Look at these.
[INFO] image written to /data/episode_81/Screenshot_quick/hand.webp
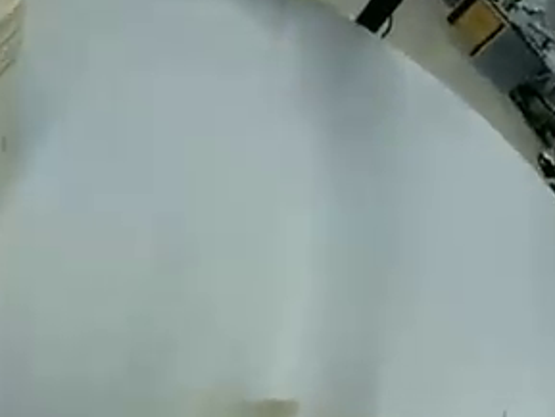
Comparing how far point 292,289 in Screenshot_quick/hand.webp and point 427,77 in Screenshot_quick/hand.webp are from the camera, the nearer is point 292,289 in Screenshot_quick/hand.webp.
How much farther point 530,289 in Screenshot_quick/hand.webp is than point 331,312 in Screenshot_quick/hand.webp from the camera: 19 cm.
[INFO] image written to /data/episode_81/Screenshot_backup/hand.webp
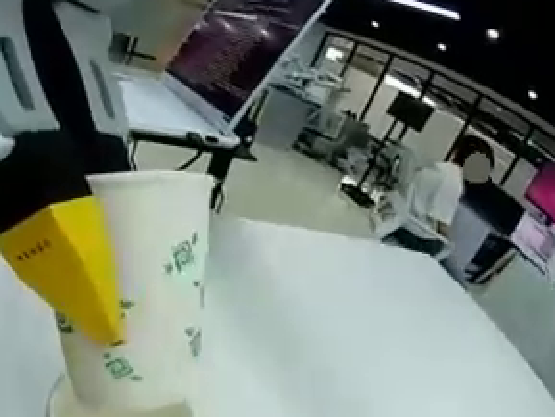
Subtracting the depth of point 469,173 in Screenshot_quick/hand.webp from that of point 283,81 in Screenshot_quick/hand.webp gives -12 cm.
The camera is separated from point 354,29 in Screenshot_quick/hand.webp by 49 cm.
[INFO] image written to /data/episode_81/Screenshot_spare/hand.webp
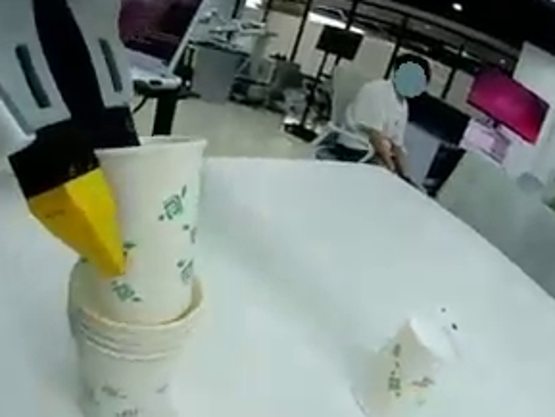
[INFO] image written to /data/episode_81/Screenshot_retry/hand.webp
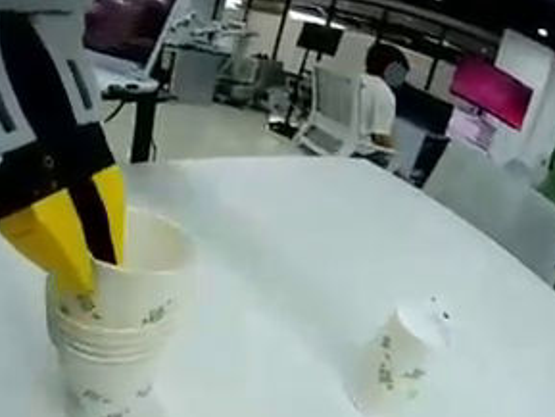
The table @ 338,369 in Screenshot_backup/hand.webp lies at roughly 46 cm from the camera.
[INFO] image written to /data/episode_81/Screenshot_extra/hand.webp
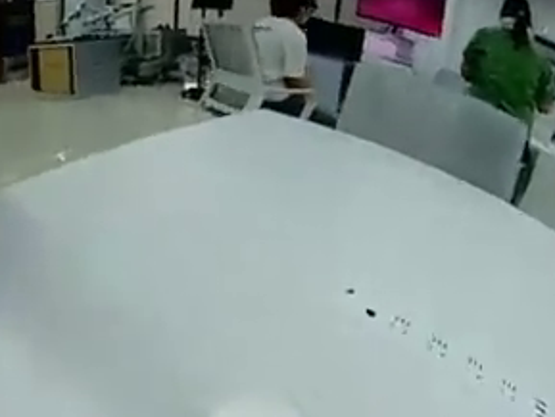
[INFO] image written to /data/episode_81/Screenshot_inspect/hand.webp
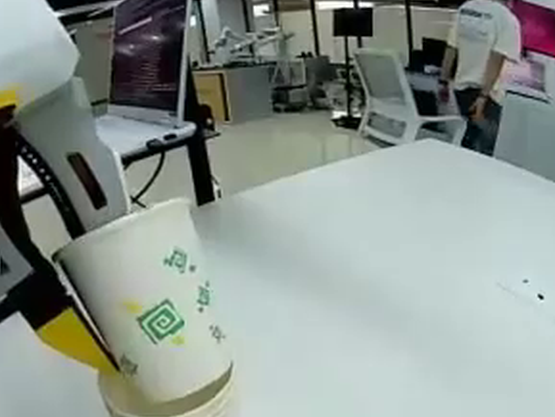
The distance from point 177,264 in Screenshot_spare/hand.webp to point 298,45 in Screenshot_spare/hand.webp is 618 cm.
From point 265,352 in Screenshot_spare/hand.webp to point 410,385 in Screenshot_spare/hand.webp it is 13 cm.
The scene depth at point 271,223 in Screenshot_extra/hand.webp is 50 cm.
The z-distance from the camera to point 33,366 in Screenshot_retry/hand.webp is 24 cm.
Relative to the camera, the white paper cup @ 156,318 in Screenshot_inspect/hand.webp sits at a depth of 16 cm.
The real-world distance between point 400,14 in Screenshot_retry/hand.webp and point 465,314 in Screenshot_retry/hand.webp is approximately 551 cm.
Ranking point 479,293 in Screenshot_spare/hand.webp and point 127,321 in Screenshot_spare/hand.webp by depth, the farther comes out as point 479,293 in Screenshot_spare/hand.webp.
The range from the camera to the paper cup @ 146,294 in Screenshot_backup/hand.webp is 12 cm.
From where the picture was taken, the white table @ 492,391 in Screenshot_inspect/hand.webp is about 30 cm away.
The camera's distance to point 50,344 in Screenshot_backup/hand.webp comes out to 29 cm.
